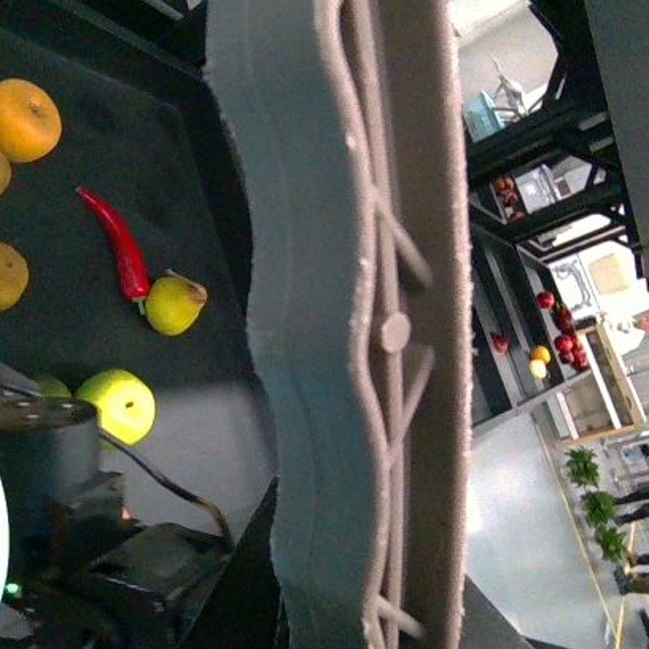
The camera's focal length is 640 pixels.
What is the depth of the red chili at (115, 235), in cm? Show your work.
True span: about 13.1 cm
Opposite edges: (97, 195), (144, 300)
Span in pixels = sqrt((144 - 97)^2 + (300 - 195)^2) = 115 px
Distance from the camera = focal length * true span / span in pixels = 640 * 13.1 / 115 = 72.9 cm
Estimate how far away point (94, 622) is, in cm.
26.9
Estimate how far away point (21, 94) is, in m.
0.601
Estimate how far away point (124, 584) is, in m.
0.264
